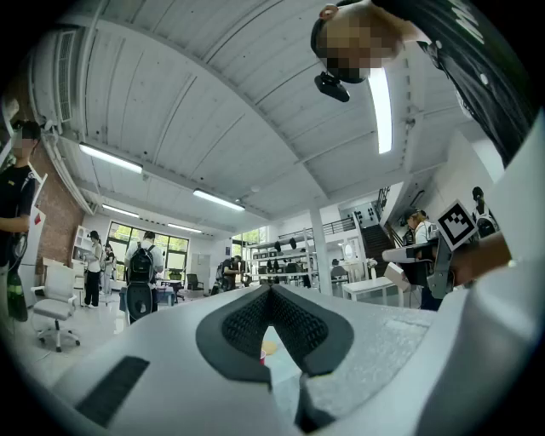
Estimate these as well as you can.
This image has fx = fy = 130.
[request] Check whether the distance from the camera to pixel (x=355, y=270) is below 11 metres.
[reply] Yep.
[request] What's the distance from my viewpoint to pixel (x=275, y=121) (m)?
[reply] 1.46
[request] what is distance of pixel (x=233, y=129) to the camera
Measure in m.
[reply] 1.53
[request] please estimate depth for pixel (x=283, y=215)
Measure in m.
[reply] 3.93
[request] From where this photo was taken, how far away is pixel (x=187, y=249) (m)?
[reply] 4.91
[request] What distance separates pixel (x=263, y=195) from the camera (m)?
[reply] 3.16
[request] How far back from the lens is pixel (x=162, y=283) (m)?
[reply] 2.97
